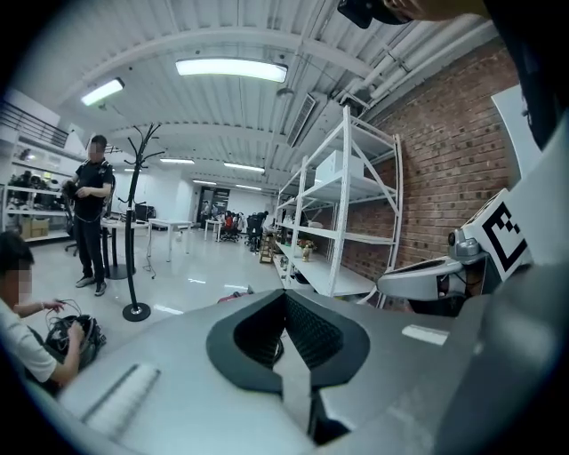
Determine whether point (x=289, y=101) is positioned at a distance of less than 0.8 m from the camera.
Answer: No.
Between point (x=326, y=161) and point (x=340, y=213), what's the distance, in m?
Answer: 0.6 m.
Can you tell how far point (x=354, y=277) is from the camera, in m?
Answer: 1.1 m.
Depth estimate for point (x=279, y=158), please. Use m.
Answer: 3.5 m.
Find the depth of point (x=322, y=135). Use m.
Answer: 1.8 m.
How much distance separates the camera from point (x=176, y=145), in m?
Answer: 2.7 m.
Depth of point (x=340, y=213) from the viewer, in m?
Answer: 0.8 m.
